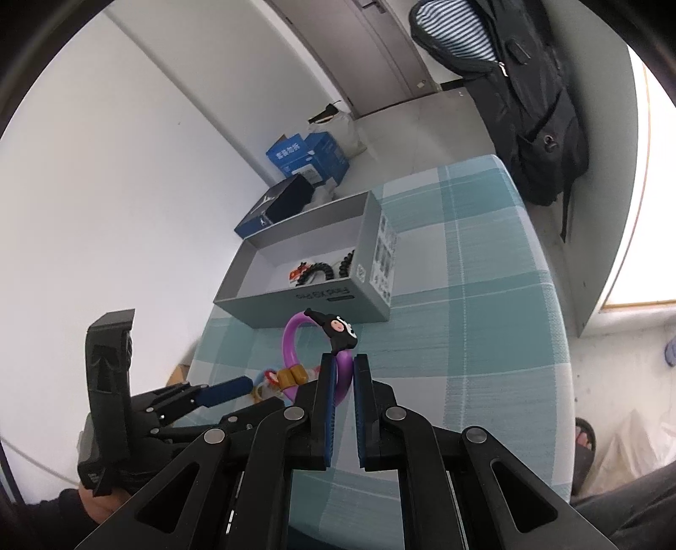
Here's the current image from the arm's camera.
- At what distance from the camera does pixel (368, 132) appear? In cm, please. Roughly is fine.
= 171
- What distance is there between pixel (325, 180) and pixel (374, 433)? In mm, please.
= 1458
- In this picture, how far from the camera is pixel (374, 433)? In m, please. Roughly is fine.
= 0.07
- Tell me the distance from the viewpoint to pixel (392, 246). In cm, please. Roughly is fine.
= 24
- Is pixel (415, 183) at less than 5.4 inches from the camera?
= No.
